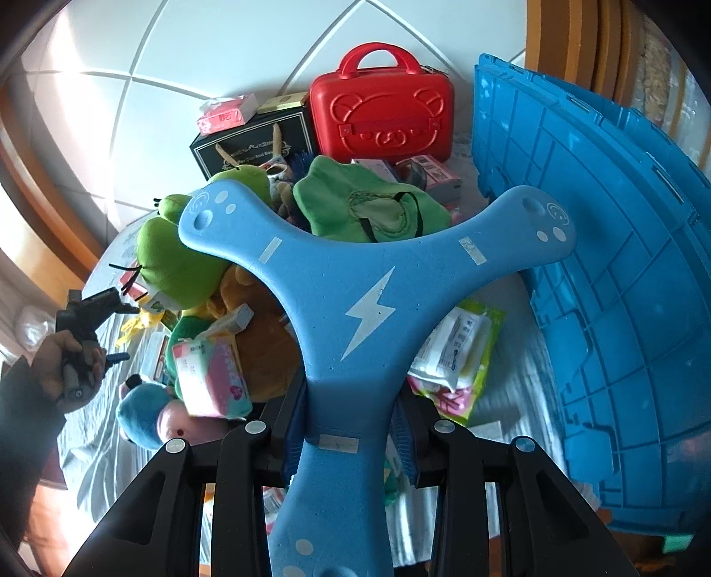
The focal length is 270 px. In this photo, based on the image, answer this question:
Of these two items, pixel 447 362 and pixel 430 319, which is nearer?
pixel 430 319

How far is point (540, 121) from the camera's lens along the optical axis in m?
0.17

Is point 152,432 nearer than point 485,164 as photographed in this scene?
Yes

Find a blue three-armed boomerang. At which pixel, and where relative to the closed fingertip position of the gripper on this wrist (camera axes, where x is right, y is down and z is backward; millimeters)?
[369, 302], offset (6, -36, 22)

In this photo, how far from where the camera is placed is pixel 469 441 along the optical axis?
0.07 m

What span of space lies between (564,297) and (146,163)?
36.07 inches

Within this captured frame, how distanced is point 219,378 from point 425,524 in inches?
10.87

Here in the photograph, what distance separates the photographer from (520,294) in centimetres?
36.3

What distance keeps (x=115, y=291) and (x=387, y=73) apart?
0.60 meters

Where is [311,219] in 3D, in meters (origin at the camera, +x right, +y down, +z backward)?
(-0.041, -0.086, -0.273)

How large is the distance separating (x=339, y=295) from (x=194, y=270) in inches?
8.60

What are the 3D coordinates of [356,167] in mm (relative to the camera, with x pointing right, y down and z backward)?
(7, -194, -362)

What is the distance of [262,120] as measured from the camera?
17.60 inches

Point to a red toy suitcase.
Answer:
[382, 116]

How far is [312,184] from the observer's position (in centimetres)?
29.7

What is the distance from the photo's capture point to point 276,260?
0.404 feet

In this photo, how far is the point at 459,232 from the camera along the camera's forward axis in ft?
0.38

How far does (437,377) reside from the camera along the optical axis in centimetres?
26.6

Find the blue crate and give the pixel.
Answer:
[622,311]
